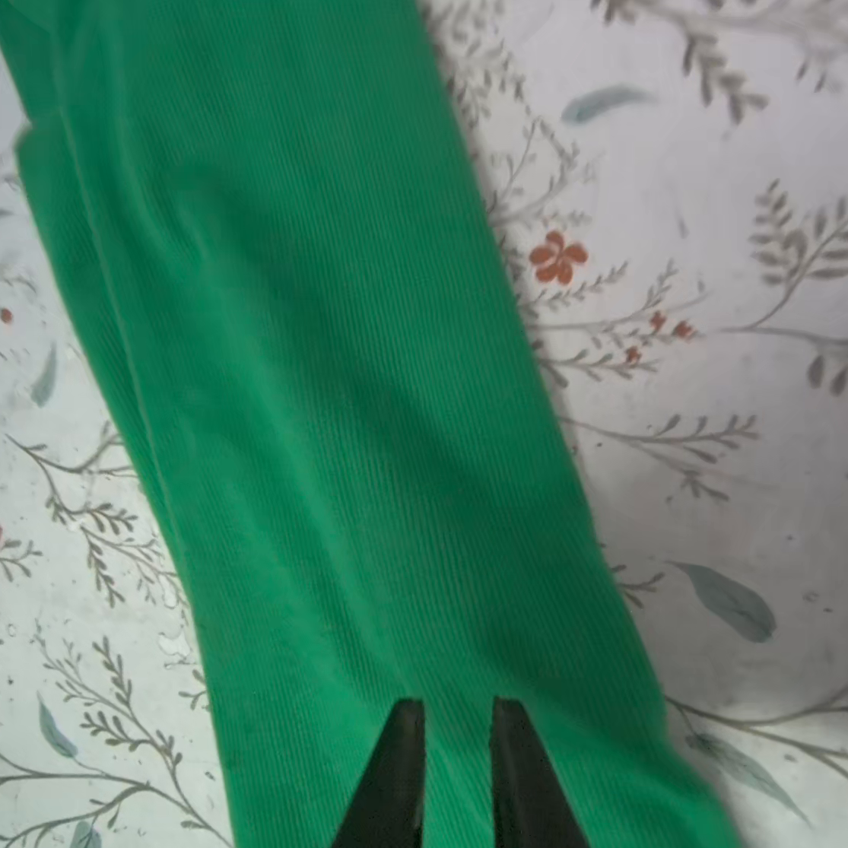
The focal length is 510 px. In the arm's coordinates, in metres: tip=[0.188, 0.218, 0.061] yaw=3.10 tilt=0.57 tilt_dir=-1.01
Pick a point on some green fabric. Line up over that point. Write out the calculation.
Green fabric: pixel (243, 161)
Going straight down, the gripper lands at: (511, 640)
Offset right in the picture ≈ -0.085 m
Offset up in the picture ≈ 0.132 m
Picture right, in the arm's axes = (cos(yaw), sin(yaw)) = (cos(3.10), sin(3.10)) = (-0.999, 0.042)
Picture up, in the arm's axes = (-sin(yaw), cos(yaw)) = (-0.042, -0.999)
Move = offset right × picture right + offset up × picture up = -0.085 × (-0.999, 0.042) + 0.132 × (-0.042, -0.999) = (0.079, -0.135) m
New position = tip + move = (0.188, 0.218) + (0.079, -0.135) = (0.267, 0.083) m
Length of the move = √(0.079² + (-0.135)²) = 0.156 m
Lined up to begin with (within 0.02 m)? 0.156 ≥ 0.02, so no
